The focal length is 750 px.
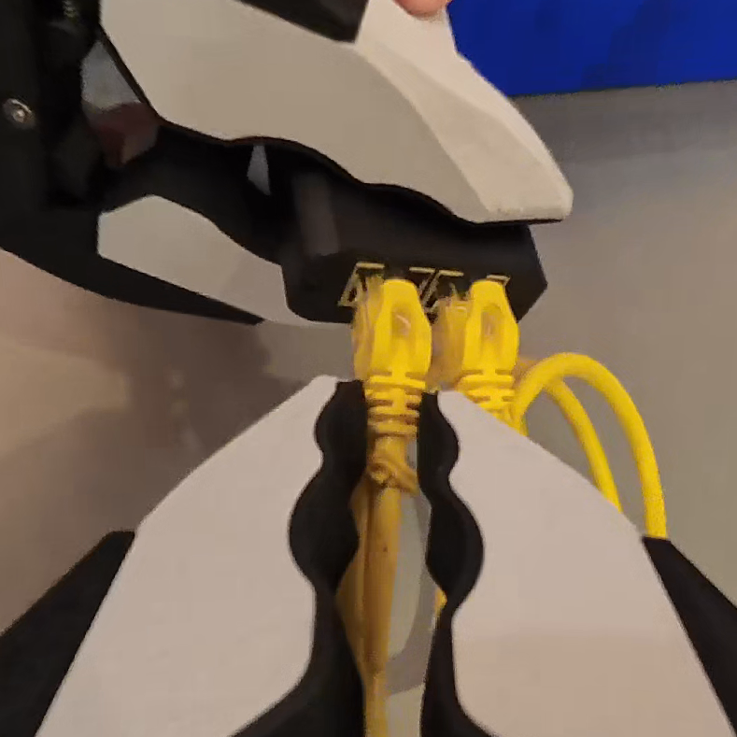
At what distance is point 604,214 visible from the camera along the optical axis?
353 millimetres

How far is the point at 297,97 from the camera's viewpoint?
139 mm

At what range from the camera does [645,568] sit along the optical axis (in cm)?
8.5

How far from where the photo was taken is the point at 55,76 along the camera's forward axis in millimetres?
147

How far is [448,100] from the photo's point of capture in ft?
0.45

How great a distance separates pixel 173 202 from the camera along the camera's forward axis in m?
0.16

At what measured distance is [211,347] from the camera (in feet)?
0.99
